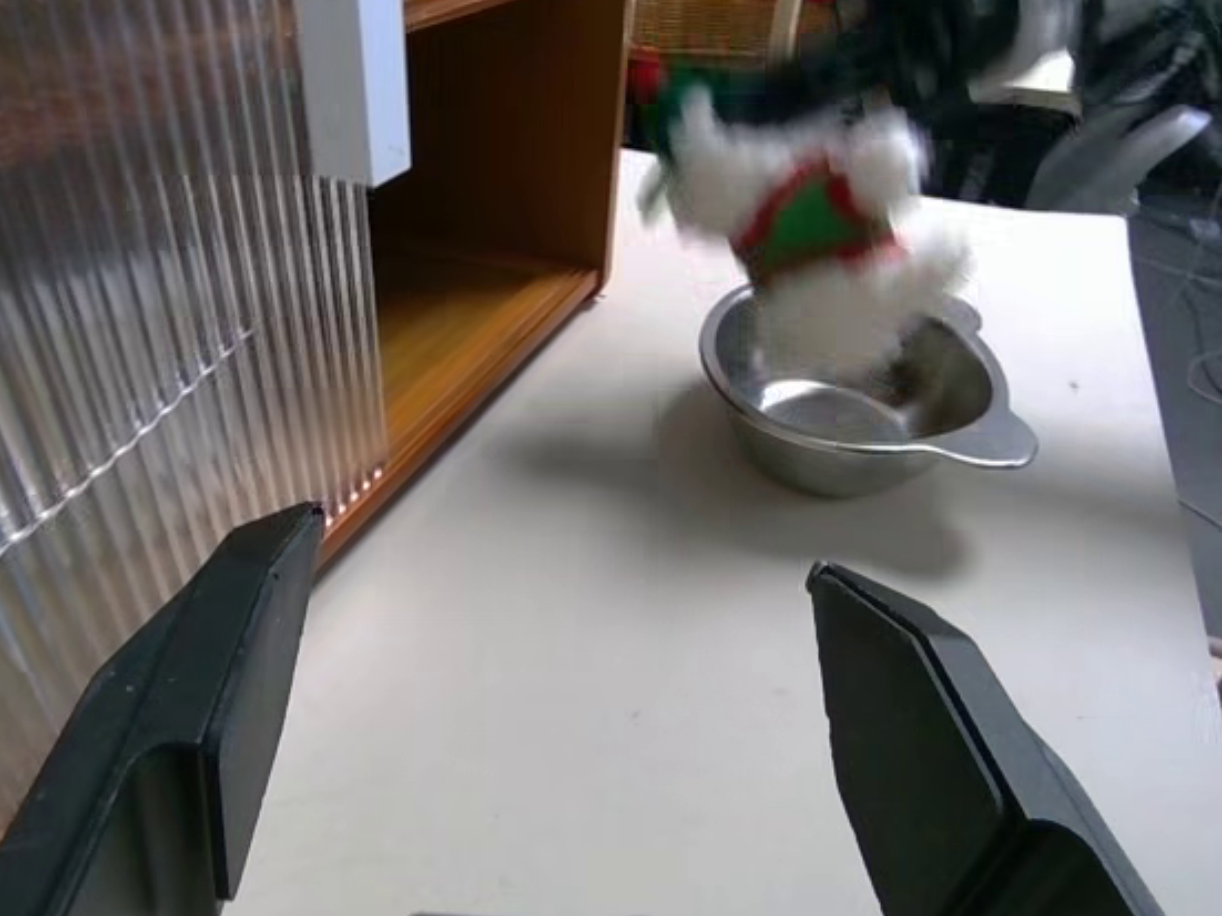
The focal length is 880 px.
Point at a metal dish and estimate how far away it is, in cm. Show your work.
Pixel: (952, 400)
Edge pixels: (714, 386), (1008, 405)
Apparent size = √((1008 − 714)² + (405 − 386)²) = 295 px
Actual size ≈ 10.2 cm
Depth = focal length × actual size ÷ apparent size = 880 × 10.2 ÷ 295 = 30.4 cm
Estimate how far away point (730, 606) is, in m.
0.282
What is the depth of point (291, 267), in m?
0.226
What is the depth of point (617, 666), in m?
0.260
